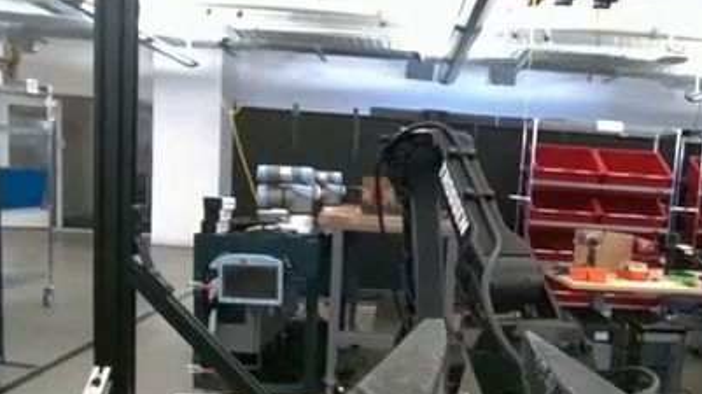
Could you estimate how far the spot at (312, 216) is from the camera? 267 cm.
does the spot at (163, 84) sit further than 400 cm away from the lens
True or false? True.
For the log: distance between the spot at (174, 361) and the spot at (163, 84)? 274 cm.
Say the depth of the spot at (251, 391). 64 cm.
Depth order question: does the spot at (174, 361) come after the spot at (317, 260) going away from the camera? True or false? True.
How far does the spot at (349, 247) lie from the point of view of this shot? 275 cm.
